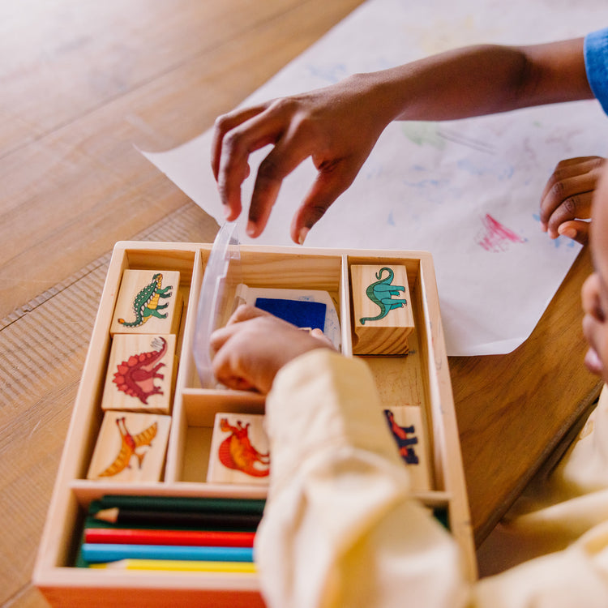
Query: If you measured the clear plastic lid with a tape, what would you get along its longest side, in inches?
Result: 3.4
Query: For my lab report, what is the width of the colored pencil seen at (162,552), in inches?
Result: 0.2
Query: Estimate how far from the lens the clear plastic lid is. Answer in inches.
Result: 17.8
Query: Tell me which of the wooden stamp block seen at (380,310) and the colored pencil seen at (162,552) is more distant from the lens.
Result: wooden stamp block
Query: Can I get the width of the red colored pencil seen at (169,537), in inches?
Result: 0.2
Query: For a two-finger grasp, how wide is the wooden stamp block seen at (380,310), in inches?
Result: 1.3
